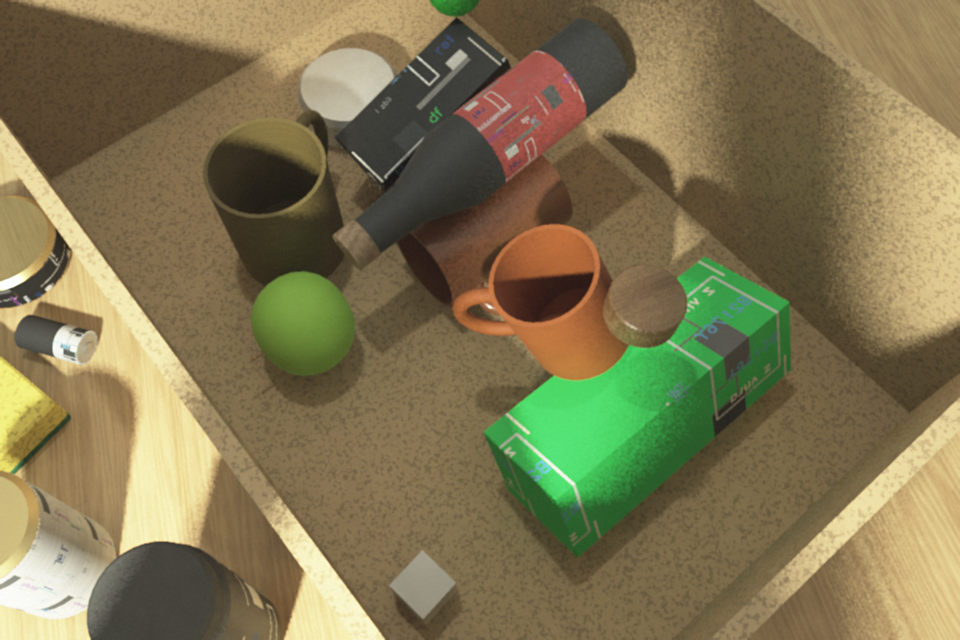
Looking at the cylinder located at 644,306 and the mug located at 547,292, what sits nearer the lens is the cylinder.
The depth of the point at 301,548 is 37.7 cm.
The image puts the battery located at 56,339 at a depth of 63.6 cm.
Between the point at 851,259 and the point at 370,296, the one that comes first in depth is the point at 851,259.
